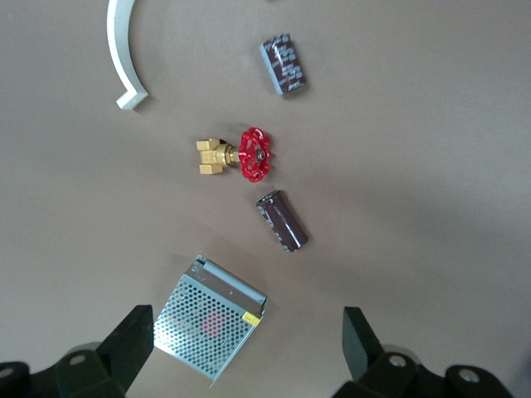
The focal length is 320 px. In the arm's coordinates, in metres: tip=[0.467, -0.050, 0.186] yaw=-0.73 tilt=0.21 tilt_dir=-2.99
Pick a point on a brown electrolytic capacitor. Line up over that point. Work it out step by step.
Brown electrolytic capacitor: pixel (271, 206)
Spot straight below the gripper: (280, 221)
Offset right in the picture ≈ -0.009 m
Offset up in the picture ≈ 0.015 m
Picture right, in the arm's axes = (cos(yaw), sin(yaw)) = (cos(-0.73), sin(-0.73)) = (0.745, -0.667)
Picture up, in the arm's axes = (-sin(yaw), cos(yaw)) = (0.667, 0.745)
Move = offset right × picture right + offset up × picture up = -0.009 × (0.745, -0.667) + 0.015 × (0.667, 0.745) = (0.003, 0.017) m
Target = tip + move = (0.467, -0.050) + (0.003, 0.017) = (0.470, -0.033) m
Distance to move = √(0.003² + 0.017²) = 0.017 m
Lined up before moving (within 0.02 m)? 0.017 < 0.02, so yes
